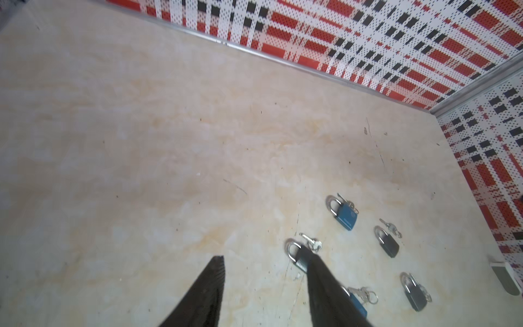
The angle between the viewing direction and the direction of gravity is 31 deg.
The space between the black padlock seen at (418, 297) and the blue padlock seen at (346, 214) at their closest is 13.3 cm.
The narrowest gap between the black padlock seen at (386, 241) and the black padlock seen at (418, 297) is 3.5 cm.
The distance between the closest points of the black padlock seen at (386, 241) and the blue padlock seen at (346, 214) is 4.9 cm.
